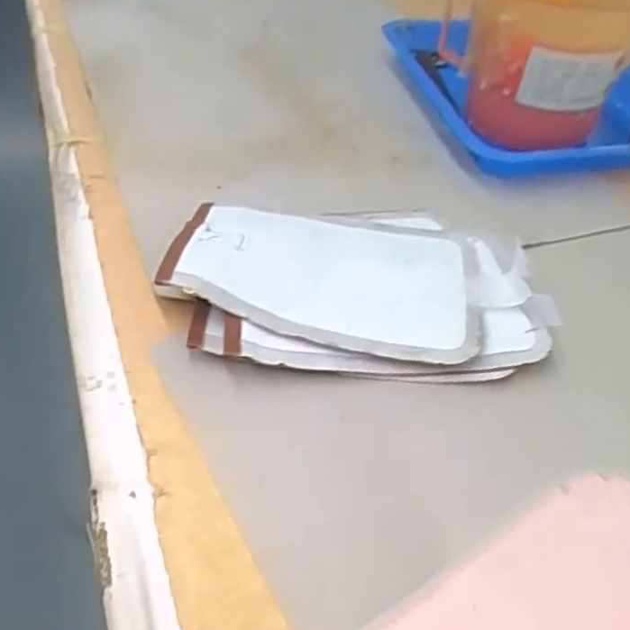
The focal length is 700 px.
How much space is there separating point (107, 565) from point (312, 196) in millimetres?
333

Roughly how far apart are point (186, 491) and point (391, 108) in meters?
0.388

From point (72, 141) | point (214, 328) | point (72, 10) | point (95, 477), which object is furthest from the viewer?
point (72, 10)

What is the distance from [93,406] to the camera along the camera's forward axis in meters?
0.355

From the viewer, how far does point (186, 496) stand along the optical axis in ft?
1.054

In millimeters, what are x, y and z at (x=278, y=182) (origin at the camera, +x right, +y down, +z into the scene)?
(-29, -103, 546)

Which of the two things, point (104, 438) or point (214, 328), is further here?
point (214, 328)

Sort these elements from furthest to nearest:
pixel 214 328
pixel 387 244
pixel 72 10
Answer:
1. pixel 72 10
2. pixel 387 244
3. pixel 214 328

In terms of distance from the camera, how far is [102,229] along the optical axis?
47.9cm

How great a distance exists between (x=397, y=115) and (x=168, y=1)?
14.50 inches

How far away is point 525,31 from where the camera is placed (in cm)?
51.6

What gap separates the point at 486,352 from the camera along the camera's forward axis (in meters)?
0.391

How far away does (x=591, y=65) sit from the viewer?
1.721 feet

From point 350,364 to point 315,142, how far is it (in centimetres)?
26.1

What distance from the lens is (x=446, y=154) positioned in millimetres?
553

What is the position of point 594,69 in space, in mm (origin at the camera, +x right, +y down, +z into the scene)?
(207, -182, 527)

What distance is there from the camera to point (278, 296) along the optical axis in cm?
43.9

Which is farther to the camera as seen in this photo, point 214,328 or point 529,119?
point 529,119

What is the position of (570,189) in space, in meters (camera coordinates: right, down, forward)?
(0.200, -0.098, 0.554)

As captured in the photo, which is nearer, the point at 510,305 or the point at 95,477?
the point at 95,477

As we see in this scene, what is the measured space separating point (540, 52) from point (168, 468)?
407 millimetres

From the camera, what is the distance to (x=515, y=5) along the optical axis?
1.674 feet

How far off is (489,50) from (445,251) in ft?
0.607
